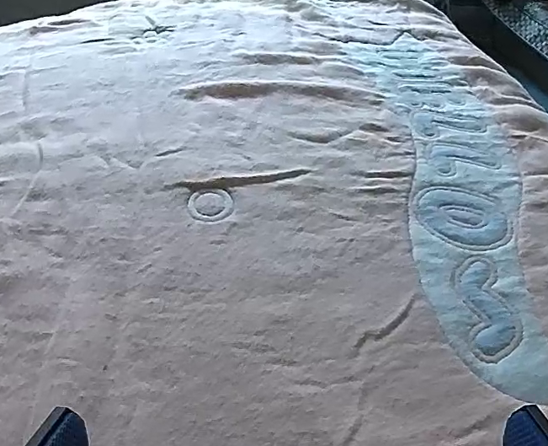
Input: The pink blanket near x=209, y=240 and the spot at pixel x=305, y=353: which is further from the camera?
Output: pink blanket near x=209, y=240
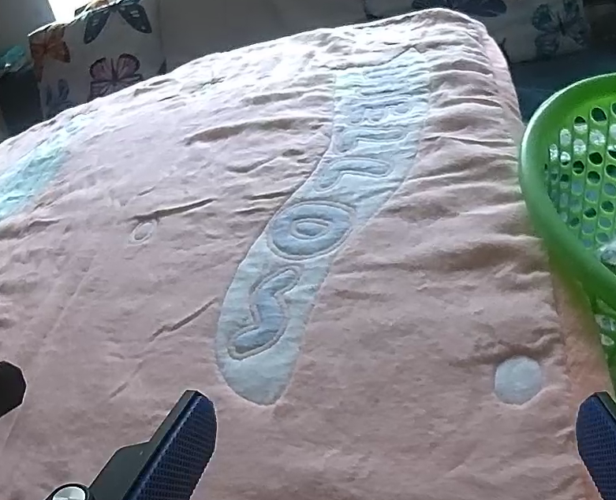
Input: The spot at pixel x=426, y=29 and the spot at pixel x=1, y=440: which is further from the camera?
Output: spot at pixel x=426, y=29
